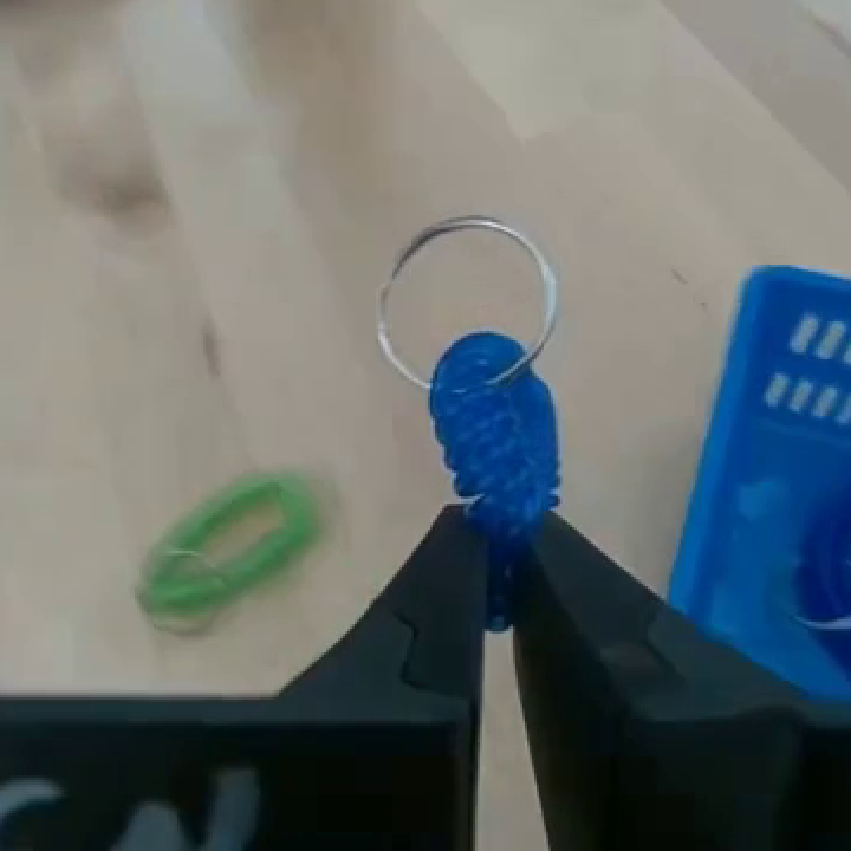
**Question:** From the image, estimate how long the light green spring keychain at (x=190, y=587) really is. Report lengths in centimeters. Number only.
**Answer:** 6.2

